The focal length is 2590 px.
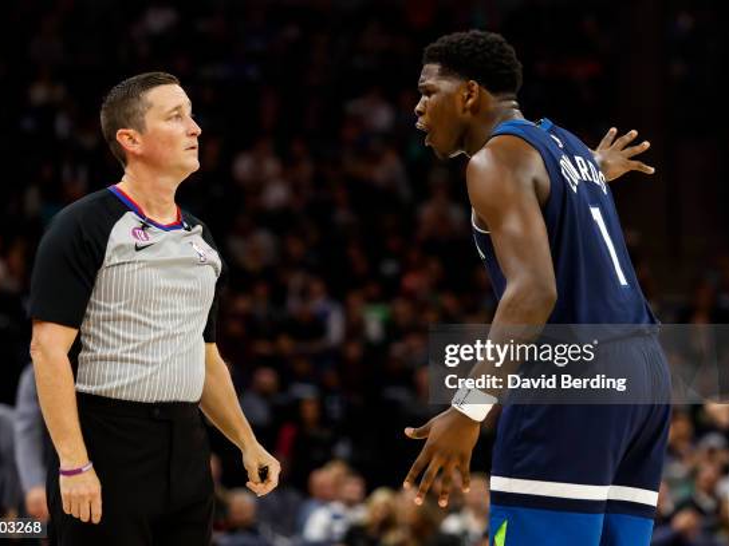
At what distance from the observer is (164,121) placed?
331 inches

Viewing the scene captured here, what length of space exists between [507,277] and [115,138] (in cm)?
153

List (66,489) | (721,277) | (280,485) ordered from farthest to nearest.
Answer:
(721,277) > (280,485) > (66,489)

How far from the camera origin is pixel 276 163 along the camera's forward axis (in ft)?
99.5

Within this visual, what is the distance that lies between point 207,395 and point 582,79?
24.2m

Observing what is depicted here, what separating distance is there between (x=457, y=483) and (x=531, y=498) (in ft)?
42.6

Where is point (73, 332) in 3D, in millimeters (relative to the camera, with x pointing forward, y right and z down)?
(7790, -876, 179)

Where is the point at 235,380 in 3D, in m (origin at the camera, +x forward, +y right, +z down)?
(23.68, -1.18, 0.99)

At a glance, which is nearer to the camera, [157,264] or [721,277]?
[157,264]

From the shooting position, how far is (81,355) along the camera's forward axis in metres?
8.02

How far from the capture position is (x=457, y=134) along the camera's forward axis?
8626 mm

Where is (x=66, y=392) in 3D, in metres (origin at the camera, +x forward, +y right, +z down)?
(7.65, -0.88, 0.35)

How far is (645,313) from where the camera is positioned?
831 cm

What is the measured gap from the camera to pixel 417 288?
1075 inches

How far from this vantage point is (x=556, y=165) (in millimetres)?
8088

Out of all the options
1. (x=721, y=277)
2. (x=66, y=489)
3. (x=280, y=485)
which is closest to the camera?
(x=66, y=489)

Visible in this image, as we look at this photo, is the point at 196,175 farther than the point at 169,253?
Yes

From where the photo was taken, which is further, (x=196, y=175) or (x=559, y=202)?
(x=196, y=175)

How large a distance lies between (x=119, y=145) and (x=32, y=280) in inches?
27.4

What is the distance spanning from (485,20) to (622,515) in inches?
1045

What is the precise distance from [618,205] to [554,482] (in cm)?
2426

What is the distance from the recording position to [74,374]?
317 inches

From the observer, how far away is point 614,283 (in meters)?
8.14
